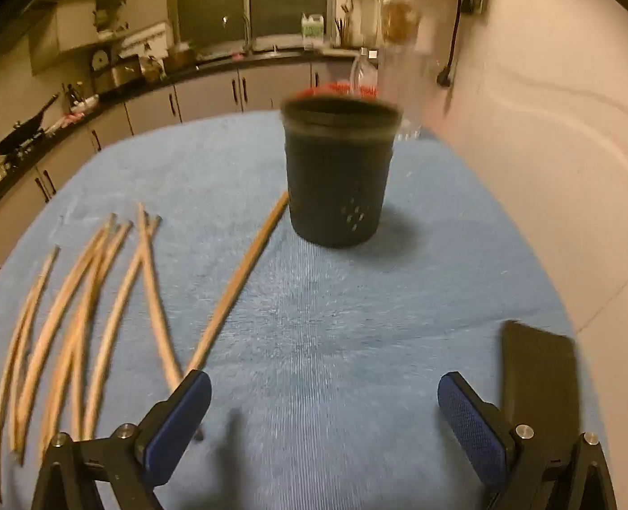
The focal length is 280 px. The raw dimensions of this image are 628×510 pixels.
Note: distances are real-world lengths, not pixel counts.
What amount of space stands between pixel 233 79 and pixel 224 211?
1.34 m

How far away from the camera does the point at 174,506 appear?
79 mm

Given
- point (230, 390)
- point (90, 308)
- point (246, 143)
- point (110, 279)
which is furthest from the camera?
point (246, 143)

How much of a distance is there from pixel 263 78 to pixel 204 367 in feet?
4.79

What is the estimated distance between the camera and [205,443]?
10.8cm

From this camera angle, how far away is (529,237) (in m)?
0.31

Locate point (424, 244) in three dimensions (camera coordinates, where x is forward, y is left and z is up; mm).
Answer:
(218, -91, 10)

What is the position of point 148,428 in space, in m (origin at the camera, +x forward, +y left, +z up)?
(0.061, 0.052, -0.051)

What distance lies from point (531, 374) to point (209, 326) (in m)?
0.21

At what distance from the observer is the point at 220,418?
118 millimetres

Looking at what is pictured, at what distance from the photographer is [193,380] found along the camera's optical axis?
9.3 centimetres

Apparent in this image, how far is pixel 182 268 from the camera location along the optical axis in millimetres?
200

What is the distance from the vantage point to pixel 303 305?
0.17m

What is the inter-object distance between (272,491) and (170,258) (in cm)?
18.9

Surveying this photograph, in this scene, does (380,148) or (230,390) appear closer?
(230,390)

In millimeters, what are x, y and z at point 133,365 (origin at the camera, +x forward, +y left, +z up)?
(138, 116, -66)

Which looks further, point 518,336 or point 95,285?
point 95,285

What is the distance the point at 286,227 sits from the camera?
0.761ft

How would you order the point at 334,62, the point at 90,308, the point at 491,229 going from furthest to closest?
the point at 334,62 > the point at 491,229 > the point at 90,308

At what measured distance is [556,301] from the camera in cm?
17.1

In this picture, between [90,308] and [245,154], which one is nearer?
[90,308]

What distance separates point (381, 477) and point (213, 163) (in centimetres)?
37.5

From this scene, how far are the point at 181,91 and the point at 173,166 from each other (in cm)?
127.0
